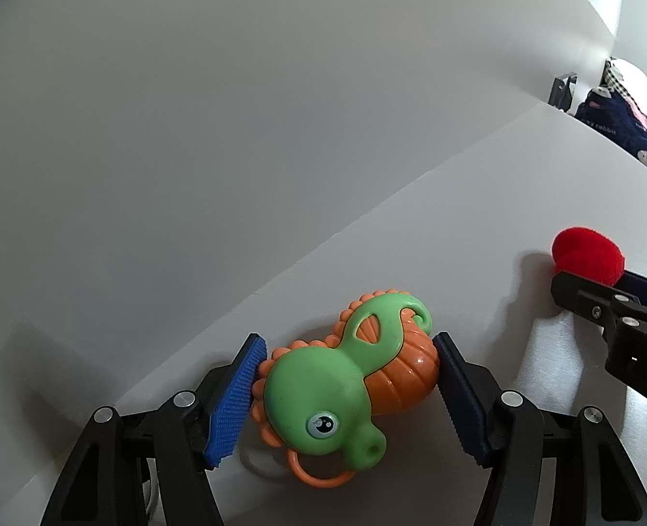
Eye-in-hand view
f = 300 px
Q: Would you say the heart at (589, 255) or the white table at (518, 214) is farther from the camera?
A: white table
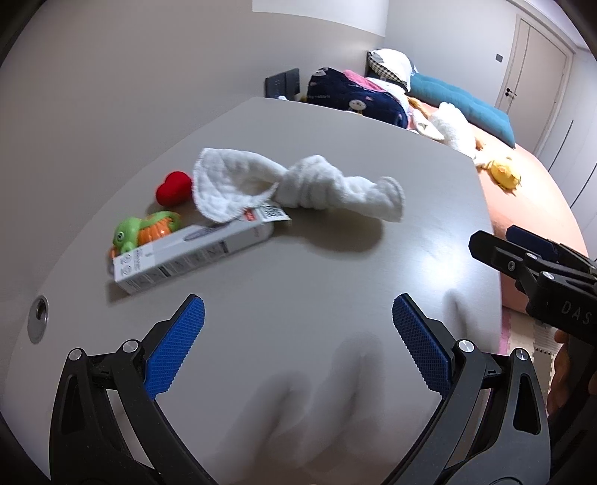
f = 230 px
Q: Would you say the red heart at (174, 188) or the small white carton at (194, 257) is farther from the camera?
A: red heart
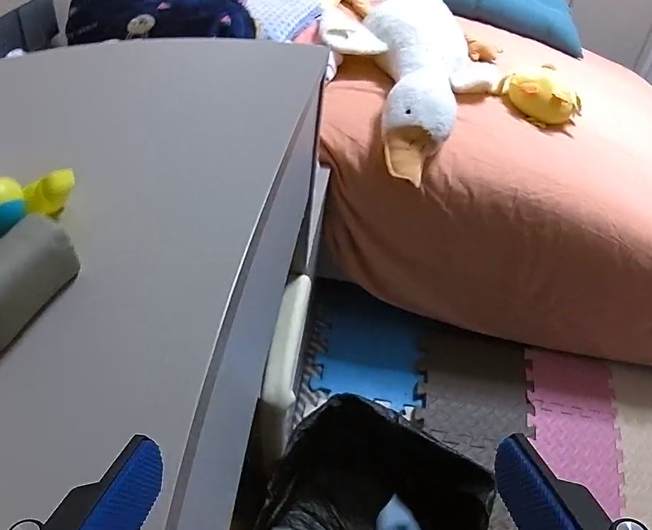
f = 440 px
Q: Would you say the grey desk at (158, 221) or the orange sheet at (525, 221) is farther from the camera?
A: orange sheet
